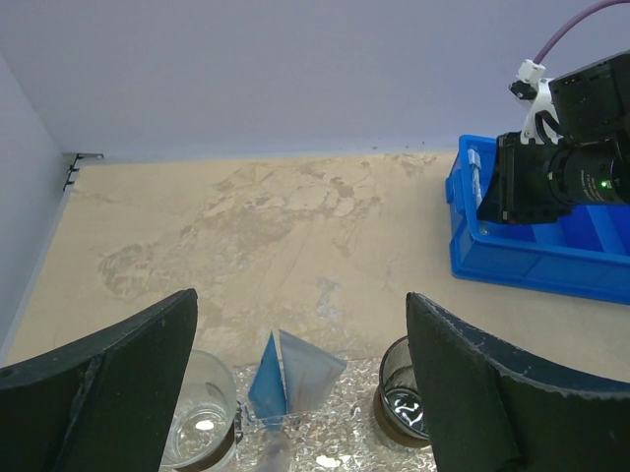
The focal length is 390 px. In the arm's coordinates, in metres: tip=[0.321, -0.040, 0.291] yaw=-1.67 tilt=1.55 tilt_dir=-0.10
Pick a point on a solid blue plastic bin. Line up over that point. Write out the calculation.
Solid blue plastic bin: at (576, 256)
Spot straight below the gripper: (299, 456)
Gap right in the image ≈ 0.303 m
Gap up in the image ≈ 0.181 m
Image right, in the arm's axes = (cos(yaw), sin(yaw)) = (cos(-1.67), sin(-1.67)) = (-0.099, -0.995)
Image up, in the arm's axes = (-sin(yaw), cos(yaw)) = (0.995, -0.099)
Move = gap right · image right + gap up · image up = 0.303 · (-0.099, -0.995) + 0.181 · (0.995, -0.099) = (0.150, -0.319) m
Target = tip + move = (0.321, -0.040) + (0.150, -0.319) = (0.471, -0.359) m
Distance to move = √(0.150² + (-0.319)²) = 0.353 m
Lined up already (within 0.02 m)? 0.353 ≥ 0.02, so no
